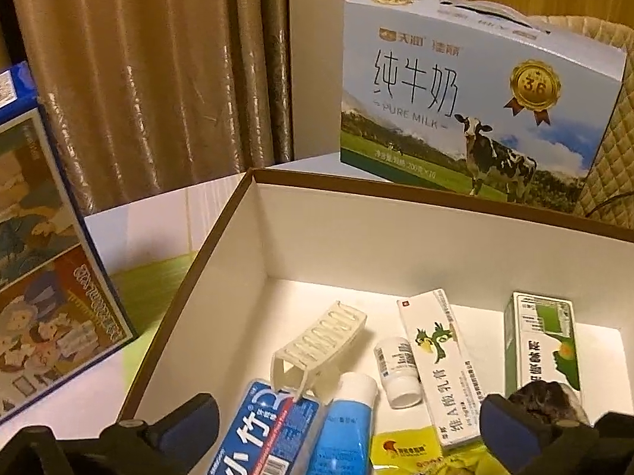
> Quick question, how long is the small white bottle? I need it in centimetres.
5.3 cm
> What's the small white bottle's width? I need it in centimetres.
2.7 cm
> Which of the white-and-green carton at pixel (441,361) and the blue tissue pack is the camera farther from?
the white-and-green carton
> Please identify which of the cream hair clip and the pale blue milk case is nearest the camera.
the cream hair clip
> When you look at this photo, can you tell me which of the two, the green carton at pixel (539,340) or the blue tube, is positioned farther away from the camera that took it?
the green carton
